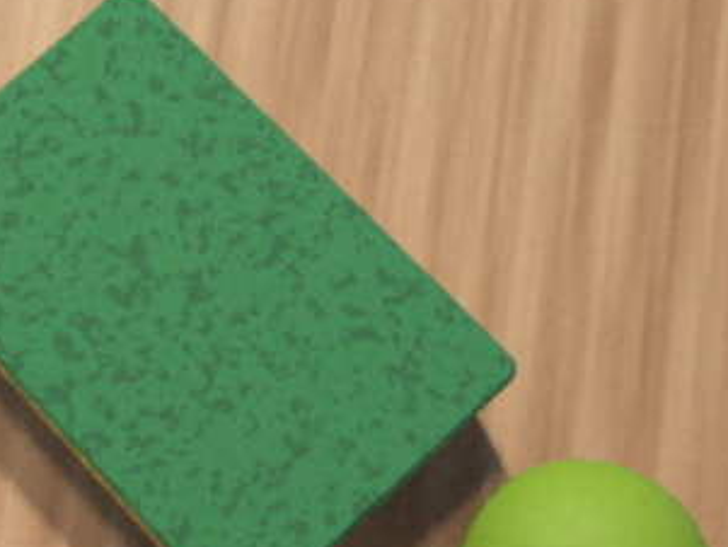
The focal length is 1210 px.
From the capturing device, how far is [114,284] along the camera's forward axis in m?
0.194

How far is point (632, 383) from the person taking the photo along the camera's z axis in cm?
23.6

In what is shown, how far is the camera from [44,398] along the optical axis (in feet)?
0.612

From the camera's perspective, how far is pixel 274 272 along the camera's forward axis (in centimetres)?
19.7

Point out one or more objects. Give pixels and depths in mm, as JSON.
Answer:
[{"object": "sponge", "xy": [189, 303], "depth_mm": 194}]

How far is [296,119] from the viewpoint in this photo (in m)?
0.244

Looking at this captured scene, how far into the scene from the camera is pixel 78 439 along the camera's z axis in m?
0.185
